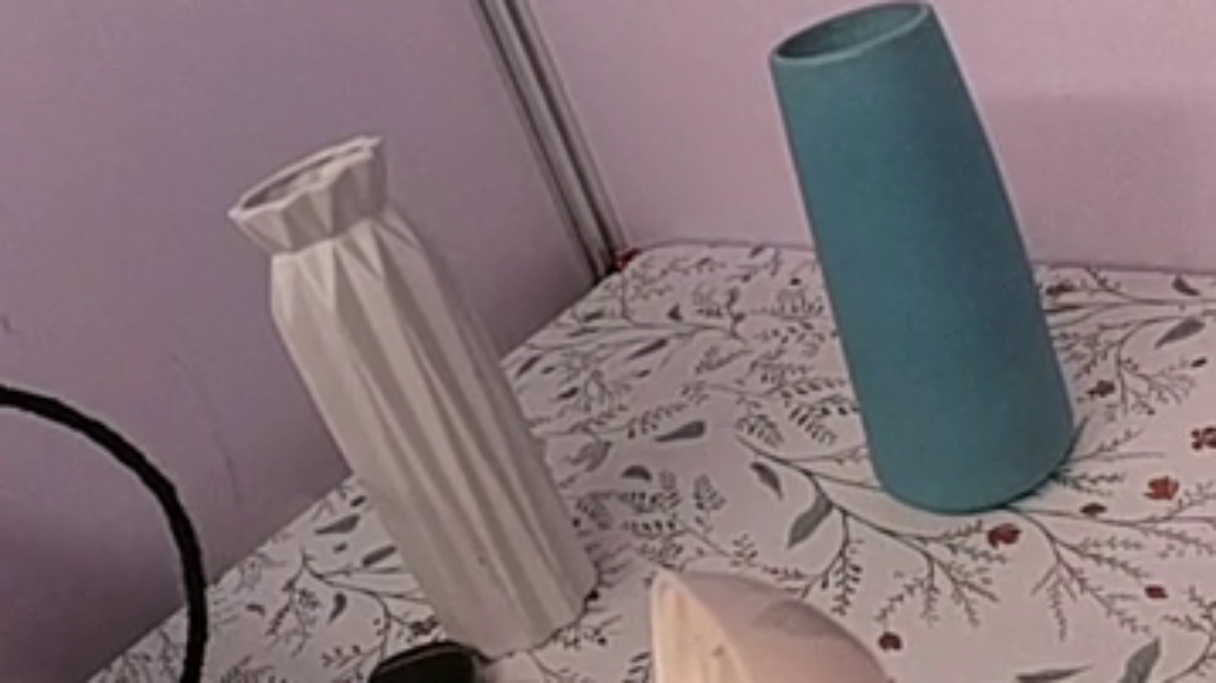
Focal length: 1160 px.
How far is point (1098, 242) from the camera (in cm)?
62.3
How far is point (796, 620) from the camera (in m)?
0.083
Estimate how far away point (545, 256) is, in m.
0.947
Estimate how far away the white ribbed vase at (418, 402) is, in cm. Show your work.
True size ≈ 7.8 cm
Opposite edges: (336, 444), (497, 363)
Size in the image = √((497 - 336)² + (444 - 363)²) = 180 px
Distance from the camera = focal length × true size / size in the image = 1160 × 7.8 / 180 = 50.3 cm
